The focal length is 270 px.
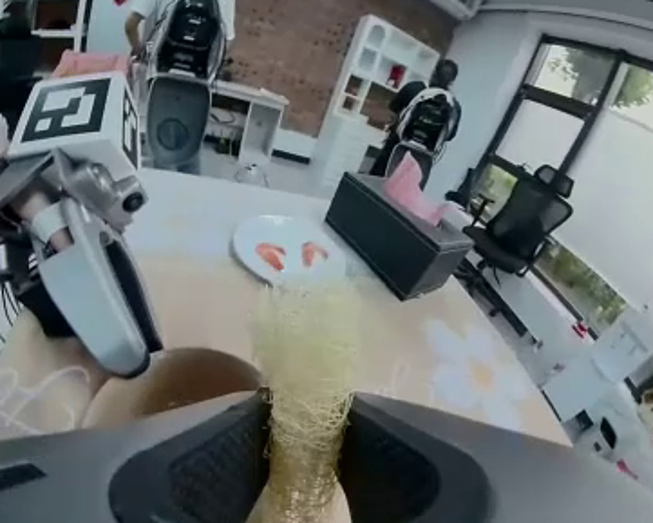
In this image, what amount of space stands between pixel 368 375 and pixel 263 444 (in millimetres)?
191

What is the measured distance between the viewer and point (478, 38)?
2.436m

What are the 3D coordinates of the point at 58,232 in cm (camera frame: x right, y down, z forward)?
(-14.4, -1.5, 10.8)

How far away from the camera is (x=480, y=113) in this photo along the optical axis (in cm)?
254.9

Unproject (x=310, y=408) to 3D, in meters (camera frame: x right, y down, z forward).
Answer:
(-0.005, 0.048, 0.083)

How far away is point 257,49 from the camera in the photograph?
2319 mm

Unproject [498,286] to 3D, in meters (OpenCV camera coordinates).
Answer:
(1.464, 0.219, 2.143)

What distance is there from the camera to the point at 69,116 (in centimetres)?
10.6

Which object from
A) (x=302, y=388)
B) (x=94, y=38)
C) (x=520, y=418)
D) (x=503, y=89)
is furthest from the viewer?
(x=503, y=89)

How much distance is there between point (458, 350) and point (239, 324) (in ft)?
0.941

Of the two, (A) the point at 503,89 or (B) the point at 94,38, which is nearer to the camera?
(B) the point at 94,38

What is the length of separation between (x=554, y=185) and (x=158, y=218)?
2553 millimetres

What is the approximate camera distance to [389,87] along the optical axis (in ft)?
9.302

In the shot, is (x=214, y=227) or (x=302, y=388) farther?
(x=214, y=227)

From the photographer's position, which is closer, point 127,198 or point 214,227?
point 127,198

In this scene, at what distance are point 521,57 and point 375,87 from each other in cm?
163.4

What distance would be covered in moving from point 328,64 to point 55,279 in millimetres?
3335

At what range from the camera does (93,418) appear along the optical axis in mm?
103

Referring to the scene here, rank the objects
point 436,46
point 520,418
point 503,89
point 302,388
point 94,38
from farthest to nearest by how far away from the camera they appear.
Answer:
point 436,46
point 503,89
point 94,38
point 520,418
point 302,388

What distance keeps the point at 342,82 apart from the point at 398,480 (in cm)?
332.3

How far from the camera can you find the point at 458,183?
2898 millimetres

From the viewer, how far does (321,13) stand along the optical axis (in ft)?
7.397

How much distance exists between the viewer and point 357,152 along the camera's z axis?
9.778ft
